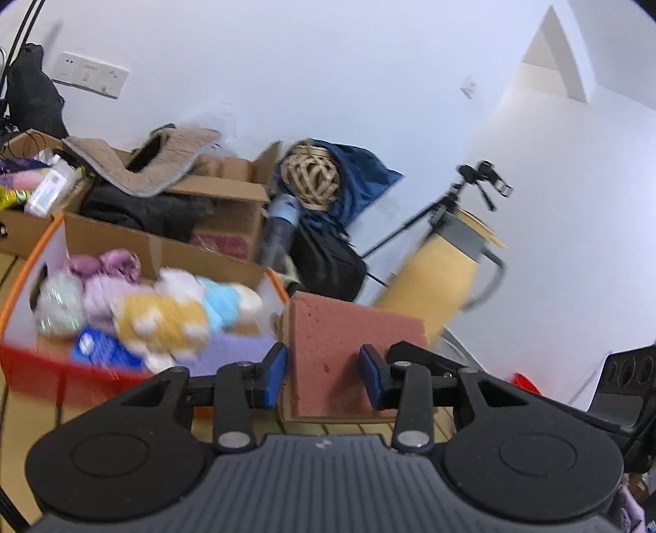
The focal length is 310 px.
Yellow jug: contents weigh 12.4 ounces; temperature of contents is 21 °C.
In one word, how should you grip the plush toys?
Gently
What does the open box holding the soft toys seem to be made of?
It seems to be made of cardboard.
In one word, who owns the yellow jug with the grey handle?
Unknown
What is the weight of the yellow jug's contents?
12.4 ounces
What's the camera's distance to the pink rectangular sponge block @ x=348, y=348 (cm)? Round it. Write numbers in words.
Sixteen centimetres.
